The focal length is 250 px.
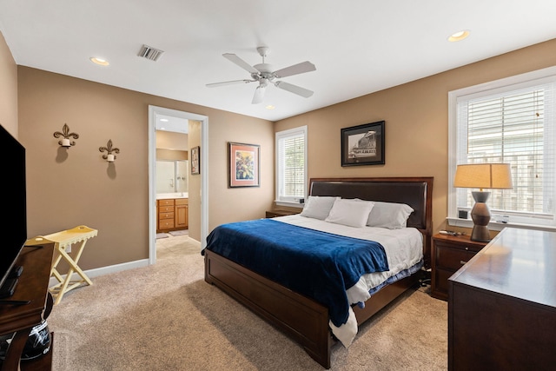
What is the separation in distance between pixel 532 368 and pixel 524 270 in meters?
0.46

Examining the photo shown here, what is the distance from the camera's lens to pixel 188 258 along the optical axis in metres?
4.27

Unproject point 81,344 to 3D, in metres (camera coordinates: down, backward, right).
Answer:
(1.30, -2.01, -1.61)

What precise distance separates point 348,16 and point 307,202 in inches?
109

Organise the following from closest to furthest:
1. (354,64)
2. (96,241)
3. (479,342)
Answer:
(479,342) → (354,64) → (96,241)

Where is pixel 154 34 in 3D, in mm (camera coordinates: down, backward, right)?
(-1431, -2336, -1172)

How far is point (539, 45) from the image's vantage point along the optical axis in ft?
8.18

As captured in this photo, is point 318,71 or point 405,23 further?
point 318,71

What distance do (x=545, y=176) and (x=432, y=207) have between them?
1.07 m

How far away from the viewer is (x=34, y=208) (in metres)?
3.04

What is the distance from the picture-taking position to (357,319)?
2.09m

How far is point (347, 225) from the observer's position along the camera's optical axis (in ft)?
10.8

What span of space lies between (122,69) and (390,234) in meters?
3.78

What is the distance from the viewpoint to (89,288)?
3072mm

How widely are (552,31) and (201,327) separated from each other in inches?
167

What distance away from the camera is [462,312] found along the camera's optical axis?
1013 millimetres

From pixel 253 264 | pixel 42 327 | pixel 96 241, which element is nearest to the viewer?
pixel 42 327

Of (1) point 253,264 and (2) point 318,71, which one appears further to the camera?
(2) point 318,71

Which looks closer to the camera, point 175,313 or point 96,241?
point 175,313

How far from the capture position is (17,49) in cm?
259

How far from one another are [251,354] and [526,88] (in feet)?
12.1

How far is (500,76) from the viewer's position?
2.71 m

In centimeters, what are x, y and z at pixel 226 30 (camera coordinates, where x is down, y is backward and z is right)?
(-142, -227, -47)
